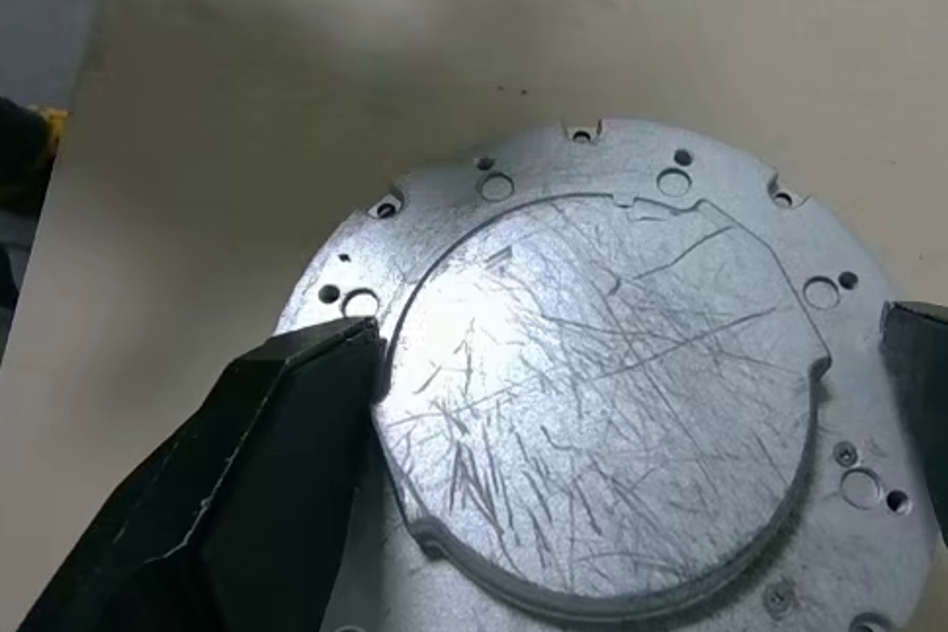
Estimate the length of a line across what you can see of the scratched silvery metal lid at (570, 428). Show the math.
True size ≈ 6.1 cm
Endpoints: (384, 458), (886, 379)
Size in the image = √((886 − 384)² + (458 − 379)²) = 508 px
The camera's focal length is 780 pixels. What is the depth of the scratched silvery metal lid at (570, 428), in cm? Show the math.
Depth = focal length × true size / size in the image = 780 × 6.1 / 508 = 9.4 cm
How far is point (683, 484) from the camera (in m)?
0.085
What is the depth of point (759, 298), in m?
0.096
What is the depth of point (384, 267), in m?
0.105
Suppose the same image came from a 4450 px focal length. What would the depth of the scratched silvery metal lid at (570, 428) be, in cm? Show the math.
Depth = focal length × true size / size in the image = 4450 × 6.1 / 508 = 53.4 cm
